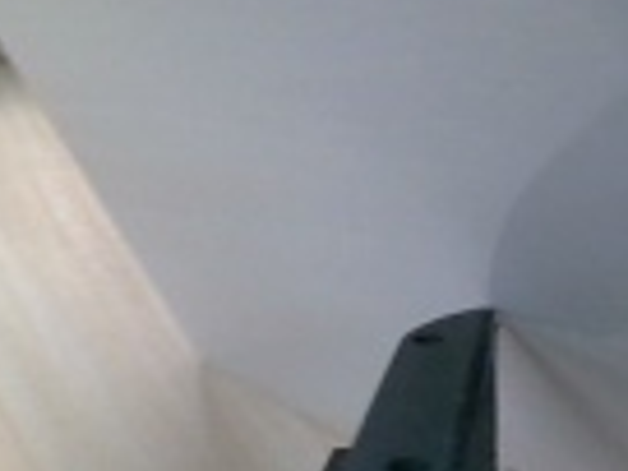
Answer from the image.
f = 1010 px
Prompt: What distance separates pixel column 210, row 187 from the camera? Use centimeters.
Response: About 13.7 centimeters

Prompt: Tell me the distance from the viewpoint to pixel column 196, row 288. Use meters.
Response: About 0.178 meters

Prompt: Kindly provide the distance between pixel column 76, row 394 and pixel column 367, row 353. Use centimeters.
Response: About 7.4 centimeters

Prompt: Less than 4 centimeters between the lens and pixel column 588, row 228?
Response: Nope

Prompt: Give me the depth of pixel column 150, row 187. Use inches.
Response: About 6.2 inches

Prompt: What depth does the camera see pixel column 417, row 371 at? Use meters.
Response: About 0.090 meters

